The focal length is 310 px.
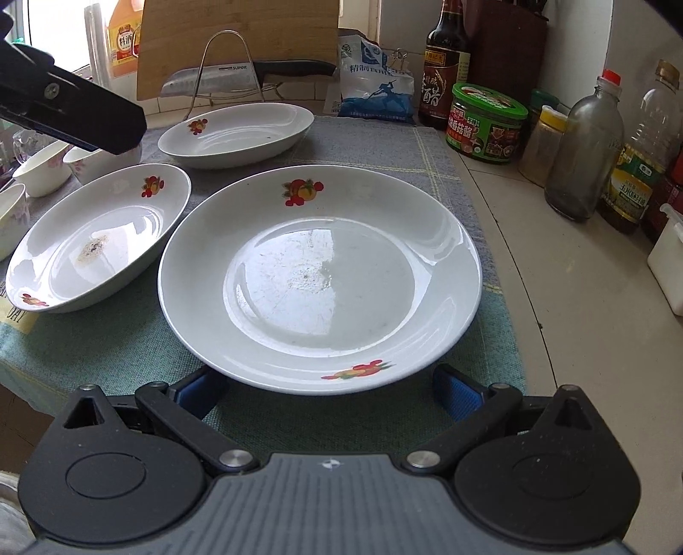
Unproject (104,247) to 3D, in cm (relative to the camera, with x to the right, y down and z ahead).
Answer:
(-18.3, -3.5, 20.8)

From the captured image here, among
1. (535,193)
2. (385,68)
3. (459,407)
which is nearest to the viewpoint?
(459,407)

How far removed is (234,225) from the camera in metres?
0.20

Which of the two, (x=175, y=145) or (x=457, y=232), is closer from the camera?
(x=457, y=232)

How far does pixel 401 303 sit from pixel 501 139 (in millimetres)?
287

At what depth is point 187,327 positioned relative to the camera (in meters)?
0.13

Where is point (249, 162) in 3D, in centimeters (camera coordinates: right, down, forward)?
(-7.8, -12.4, 28.0)

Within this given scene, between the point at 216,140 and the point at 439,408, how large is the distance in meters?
0.38

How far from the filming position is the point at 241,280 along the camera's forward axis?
7.17 inches

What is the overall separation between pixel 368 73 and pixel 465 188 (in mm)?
252

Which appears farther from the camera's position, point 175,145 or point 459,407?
point 175,145

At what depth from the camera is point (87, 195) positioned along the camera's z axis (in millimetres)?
234

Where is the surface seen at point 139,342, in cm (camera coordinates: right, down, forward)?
(-11.3, 3.0, 16.3)

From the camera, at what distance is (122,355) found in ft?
0.51

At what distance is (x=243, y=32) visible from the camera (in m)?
0.36

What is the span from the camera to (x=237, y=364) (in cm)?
11.8

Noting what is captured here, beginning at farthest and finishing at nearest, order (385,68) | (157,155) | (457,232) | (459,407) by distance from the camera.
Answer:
(385,68) > (157,155) > (457,232) > (459,407)

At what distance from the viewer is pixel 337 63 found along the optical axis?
398 mm

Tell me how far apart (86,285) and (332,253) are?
17.9cm

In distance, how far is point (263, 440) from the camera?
5.01 inches

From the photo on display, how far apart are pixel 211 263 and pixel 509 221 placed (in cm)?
24.8

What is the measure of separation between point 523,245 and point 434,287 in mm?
126

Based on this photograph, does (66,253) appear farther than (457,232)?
Yes
